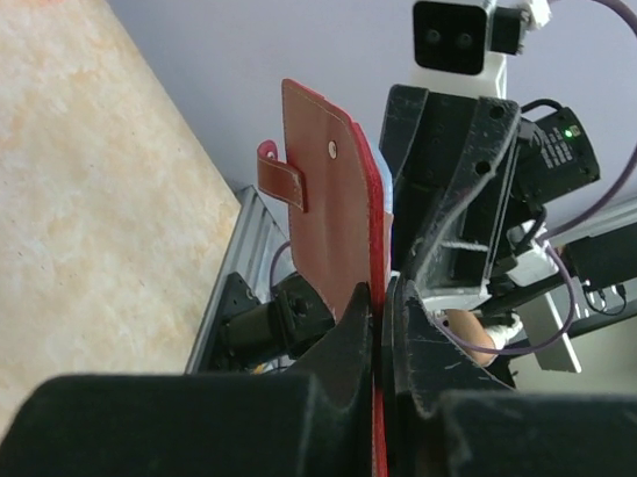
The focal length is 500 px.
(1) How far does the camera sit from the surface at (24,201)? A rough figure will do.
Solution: ~40 cm
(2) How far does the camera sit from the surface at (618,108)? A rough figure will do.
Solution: ~72 cm
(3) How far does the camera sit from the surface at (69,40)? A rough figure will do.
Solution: ~53 cm
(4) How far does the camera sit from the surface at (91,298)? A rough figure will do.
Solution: ~43 cm
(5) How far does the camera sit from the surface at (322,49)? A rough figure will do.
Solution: ~70 cm
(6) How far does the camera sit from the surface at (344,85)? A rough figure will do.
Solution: ~72 cm
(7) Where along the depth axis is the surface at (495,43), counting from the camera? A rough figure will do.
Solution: ~26 cm
